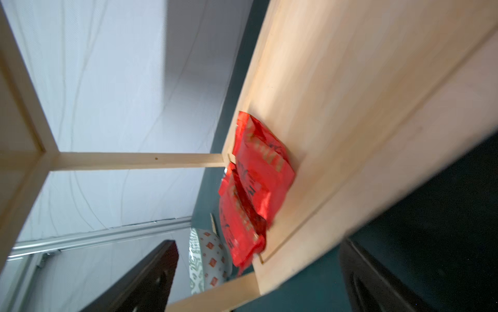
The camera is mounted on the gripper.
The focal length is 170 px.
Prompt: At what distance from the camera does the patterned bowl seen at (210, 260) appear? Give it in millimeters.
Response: 253 millimeters

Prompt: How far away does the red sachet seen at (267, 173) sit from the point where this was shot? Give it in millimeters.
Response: 142 millimeters

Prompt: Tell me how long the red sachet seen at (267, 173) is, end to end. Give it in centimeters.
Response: 9.9 centimeters

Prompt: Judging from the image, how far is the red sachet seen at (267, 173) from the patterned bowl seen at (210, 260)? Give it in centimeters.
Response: 18.6 centimeters

